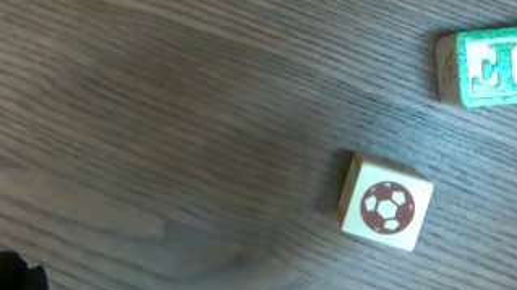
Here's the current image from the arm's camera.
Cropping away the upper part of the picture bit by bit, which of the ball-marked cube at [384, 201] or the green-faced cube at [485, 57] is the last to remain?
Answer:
the ball-marked cube
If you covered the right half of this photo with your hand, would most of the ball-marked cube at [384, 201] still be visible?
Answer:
no
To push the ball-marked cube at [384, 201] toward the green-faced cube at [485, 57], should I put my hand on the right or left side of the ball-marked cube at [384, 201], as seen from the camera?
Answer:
left
